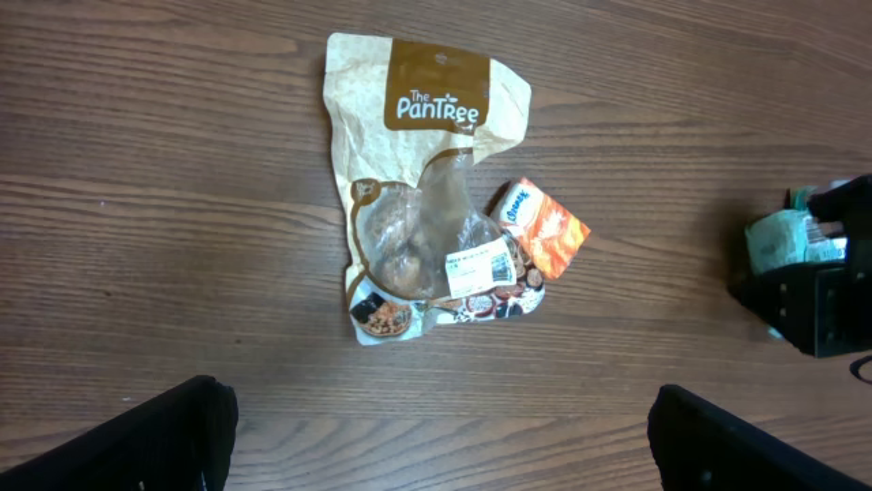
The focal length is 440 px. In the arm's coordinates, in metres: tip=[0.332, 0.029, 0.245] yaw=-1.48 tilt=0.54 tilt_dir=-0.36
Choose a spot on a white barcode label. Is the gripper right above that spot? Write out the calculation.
White barcode label: at (480, 268)
Where the gripper would land: (353, 300)
Offset right in the picture ≈ 0.084 m
Offset up in the picture ≈ 0.025 m
Picture right, in the arm's axes = (cos(yaw), sin(yaw)) = (cos(-1.48), sin(-1.48)) = (0.091, -0.996)
Picture up, in the arm's axes = (-sin(yaw), cos(yaw)) = (0.996, 0.091)
Move = offset right × picture right + offset up × picture up = 0.084 × (0.091, -0.996) + 0.025 × (0.996, 0.091) = (0.033, -0.081) m
Goal = tip + move = (0.332, 0.029) + (0.033, -0.081) = (0.365, -0.052) m
Distance to move = √(0.033² + (-0.081)²) = 0.087 m
Lined up (within 0.02 m)? 0.087 ≥ 0.02, so no
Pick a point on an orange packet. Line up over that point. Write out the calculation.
Orange packet: at (532, 216)
Where the gripper would land: (353, 300)
Offset right in the picture ≈ 0.134 m
Offset up in the picture ≈ 0.065 m
Picture right, in the arm's axes = (cos(yaw), sin(yaw)) = (cos(-1.48), sin(-1.48)) = (0.091, -0.996)
Picture up, in the arm's axes = (-sin(yaw), cos(yaw)) = (0.996, 0.091)
Move = offset right × picture right + offset up × picture up = 0.134 × (0.091, -0.996) + 0.065 × (0.996, 0.091) = (0.077, -0.128) m
Goal = tip + move = (0.332, 0.029) + (0.077, -0.128) = (0.409, -0.099) m
Distance to move = √(0.077² + (-0.128)²) = 0.149 m
Lined up to begin with (within 0.02 m)? 0.149 ≥ 0.02, so no
